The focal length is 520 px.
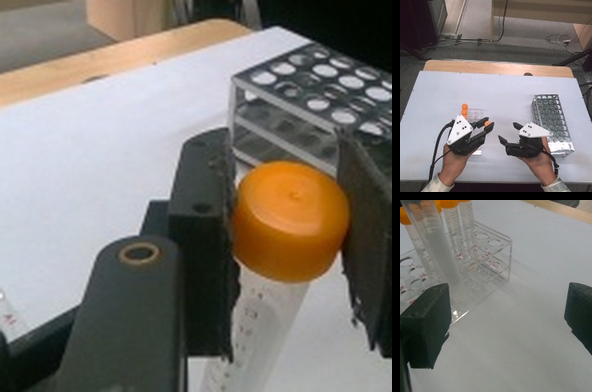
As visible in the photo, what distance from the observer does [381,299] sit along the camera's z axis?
0.263 feet

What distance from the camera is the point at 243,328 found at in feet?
0.341

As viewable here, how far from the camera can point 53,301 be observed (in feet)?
0.987

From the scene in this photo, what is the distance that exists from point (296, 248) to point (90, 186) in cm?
30.9

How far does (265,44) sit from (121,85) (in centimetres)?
20.0

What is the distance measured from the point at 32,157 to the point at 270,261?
1.135 feet

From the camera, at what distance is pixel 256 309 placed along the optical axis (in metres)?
0.100

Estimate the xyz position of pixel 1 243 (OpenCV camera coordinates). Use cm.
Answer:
(-12.0, 2.9, 33.4)

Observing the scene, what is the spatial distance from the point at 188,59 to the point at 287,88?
0.734 feet

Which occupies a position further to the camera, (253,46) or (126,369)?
(253,46)

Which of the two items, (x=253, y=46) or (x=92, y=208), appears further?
(x=253, y=46)

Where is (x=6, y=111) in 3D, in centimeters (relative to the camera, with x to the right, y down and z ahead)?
(-16.2, -7.3, 45.5)

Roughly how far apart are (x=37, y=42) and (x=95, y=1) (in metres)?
0.313

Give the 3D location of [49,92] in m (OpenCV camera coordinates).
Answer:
(-0.145, -0.103, 0.526)

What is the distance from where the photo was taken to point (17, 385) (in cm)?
6.9

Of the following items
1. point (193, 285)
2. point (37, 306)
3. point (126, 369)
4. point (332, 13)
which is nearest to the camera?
point (126, 369)

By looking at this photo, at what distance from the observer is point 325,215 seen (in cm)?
9.3

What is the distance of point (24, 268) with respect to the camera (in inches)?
12.60

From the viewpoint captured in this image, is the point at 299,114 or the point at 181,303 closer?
the point at 181,303

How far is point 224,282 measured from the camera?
8.2cm

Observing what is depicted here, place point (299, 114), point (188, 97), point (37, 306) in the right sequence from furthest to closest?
point (188, 97), point (299, 114), point (37, 306)

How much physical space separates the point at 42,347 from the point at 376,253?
51mm

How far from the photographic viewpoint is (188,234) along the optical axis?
0.079m
